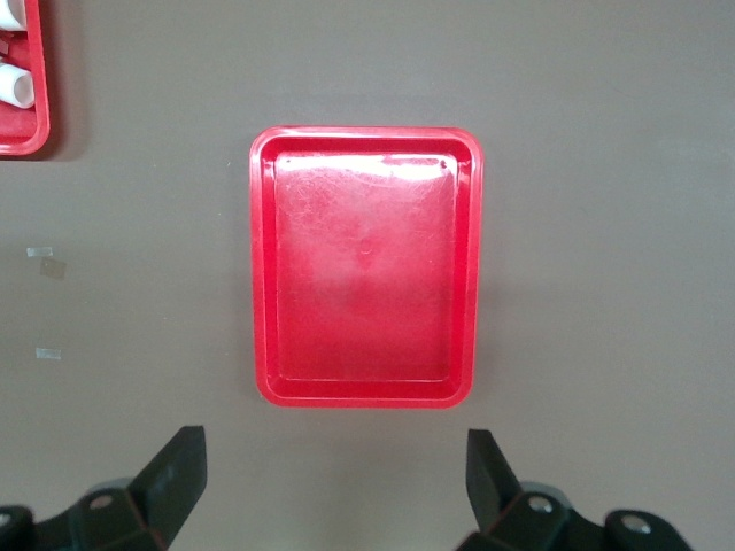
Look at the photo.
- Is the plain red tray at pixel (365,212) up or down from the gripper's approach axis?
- up
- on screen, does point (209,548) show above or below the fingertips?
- below
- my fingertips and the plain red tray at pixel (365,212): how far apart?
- 39.7 cm
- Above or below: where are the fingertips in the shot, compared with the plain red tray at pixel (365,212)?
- below
